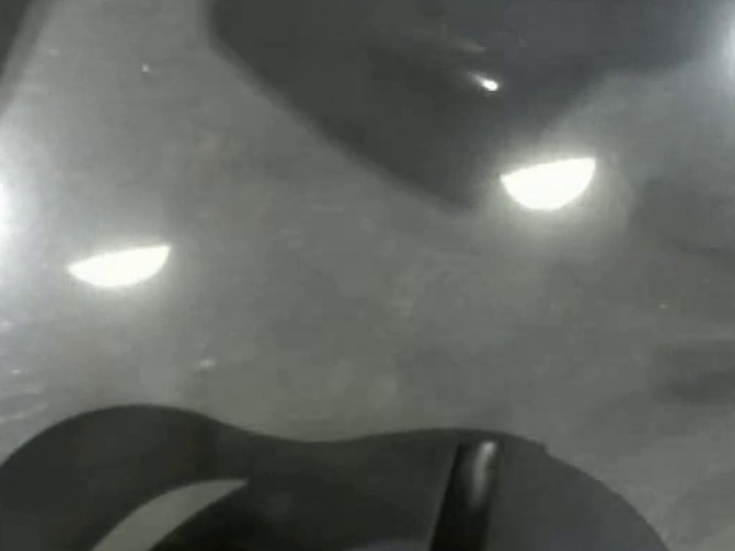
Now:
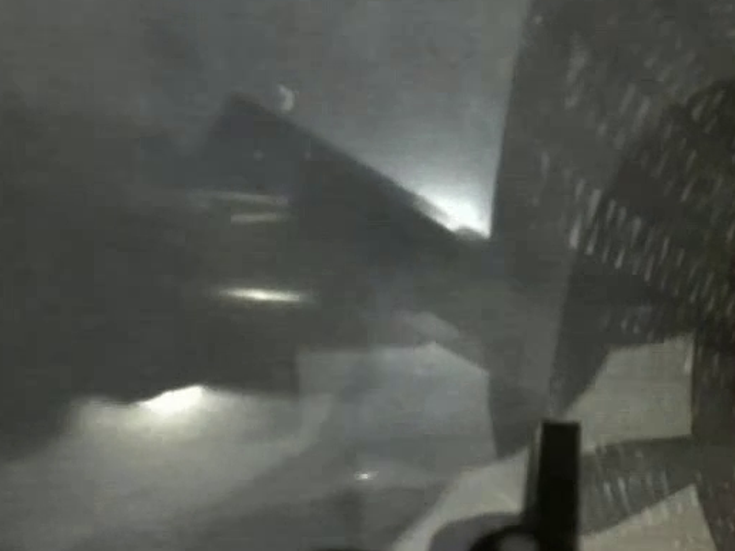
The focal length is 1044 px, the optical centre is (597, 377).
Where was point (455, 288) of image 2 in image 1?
[730, 244]
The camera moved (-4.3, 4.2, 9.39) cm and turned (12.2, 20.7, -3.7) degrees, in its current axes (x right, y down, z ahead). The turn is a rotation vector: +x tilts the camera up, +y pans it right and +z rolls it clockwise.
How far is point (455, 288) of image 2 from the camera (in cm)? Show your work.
Same point in image 1: (730, 244)
Lens distortion: small
Without the rotation = (730, 244) rotated by (-12.2, -20.7, 3.7) degrees = (348, 466)
Parallax in y = 466 - 288 = 178 px
Pixels from centre = 466 - 377 = 89 px
Depth = (focal length · move down - pixels from centre · move ahead) / parallax = (1044 · 4.2 - 89 · 9.39) / 178 = (4384.8 - 835.71) / 178 = 3549.09 / 178 = 19.9 cm
